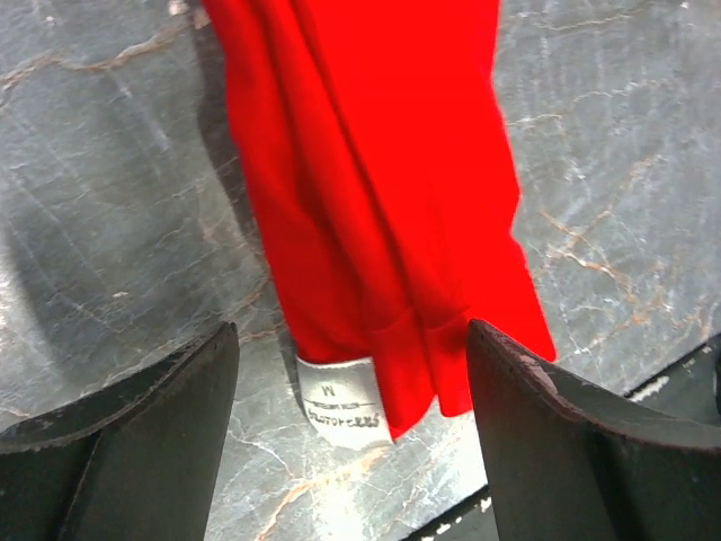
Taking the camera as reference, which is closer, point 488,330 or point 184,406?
point 184,406

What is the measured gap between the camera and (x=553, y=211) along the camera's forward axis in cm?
21.8

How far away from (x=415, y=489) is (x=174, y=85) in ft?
0.59

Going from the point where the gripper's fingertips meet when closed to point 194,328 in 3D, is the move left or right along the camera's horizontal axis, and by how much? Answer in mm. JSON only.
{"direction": "left", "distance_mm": 49}

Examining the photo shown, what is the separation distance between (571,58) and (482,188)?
97 millimetres

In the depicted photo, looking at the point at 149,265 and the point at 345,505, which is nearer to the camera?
the point at 149,265

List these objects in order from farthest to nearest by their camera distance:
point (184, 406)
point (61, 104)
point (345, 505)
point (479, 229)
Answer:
1. point (345, 505)
2. point (479, 229)
3. point (61, 104)
4. point (184, 406)

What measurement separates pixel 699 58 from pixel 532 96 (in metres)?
0.12

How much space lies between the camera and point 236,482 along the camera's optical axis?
0.17 meters

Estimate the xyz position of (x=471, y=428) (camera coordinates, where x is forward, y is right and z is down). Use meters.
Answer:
(0.216, 0.049, 0.070)

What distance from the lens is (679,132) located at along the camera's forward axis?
25.4 cm

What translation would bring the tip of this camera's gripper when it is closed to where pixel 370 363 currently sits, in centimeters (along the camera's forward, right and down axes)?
(0.0, 0.6, 0.9)

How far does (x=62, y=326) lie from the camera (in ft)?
0.44

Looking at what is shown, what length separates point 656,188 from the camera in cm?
25.2

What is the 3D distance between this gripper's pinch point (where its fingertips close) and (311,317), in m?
0.01

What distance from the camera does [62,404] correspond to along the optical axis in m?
0.14

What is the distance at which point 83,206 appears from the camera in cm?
13.1

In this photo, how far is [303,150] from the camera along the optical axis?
0.13m

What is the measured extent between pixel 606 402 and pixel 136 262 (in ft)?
0.41

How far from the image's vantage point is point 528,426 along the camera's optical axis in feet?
0.31

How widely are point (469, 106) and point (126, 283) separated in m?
0.12

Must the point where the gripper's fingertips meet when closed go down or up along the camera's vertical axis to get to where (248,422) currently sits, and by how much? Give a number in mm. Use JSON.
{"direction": "down", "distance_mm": 32}

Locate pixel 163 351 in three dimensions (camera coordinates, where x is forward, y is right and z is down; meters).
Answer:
(0.148, -0.060, 0.025)

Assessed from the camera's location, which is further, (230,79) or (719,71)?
(719,71)

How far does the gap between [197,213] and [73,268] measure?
0.04 m

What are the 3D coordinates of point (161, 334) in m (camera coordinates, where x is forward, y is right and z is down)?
(0.146, -0.060, 0.019)

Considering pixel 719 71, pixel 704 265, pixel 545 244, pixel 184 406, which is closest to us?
pixel 184 406
